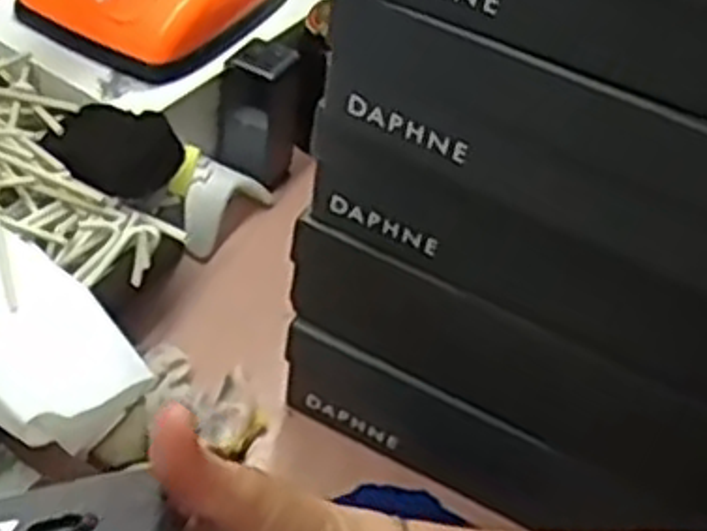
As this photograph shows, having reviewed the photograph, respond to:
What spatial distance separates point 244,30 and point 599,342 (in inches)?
19.18

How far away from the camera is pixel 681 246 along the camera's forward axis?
55.5 cm

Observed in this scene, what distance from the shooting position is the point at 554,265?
0.621 m

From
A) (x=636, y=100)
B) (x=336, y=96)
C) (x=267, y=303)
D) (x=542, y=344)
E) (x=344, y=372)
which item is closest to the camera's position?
(x=636, y=100)

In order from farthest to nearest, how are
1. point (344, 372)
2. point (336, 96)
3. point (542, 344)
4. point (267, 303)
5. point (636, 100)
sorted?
point (267, 303) > point (344, 372) > point (542, 344) > point (336, 96) > point (636, 100)

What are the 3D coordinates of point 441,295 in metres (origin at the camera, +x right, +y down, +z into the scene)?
(0.053, 0.018, 0.694)

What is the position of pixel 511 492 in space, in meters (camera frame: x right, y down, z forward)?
(0.104, 0.151, 0.769)

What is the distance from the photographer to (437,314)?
0.704 m

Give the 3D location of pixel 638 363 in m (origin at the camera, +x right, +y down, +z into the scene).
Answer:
(0.159, 0.054, 0.651)

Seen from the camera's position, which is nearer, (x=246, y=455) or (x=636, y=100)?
(x=636, y=100)

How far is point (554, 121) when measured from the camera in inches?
21.23

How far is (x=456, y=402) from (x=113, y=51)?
0.410m

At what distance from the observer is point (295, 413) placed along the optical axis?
828mm

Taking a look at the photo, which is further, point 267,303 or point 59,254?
point 267,303

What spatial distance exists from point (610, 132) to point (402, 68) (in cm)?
11.1

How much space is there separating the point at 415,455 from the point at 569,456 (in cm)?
11.7

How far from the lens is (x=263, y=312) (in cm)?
91.8

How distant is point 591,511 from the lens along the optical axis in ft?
2.436

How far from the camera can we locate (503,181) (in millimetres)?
590

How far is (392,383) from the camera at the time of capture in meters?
0.763

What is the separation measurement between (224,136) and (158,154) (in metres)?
0.160

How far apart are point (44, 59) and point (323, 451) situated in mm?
400

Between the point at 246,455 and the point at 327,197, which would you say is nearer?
the point at 327,197
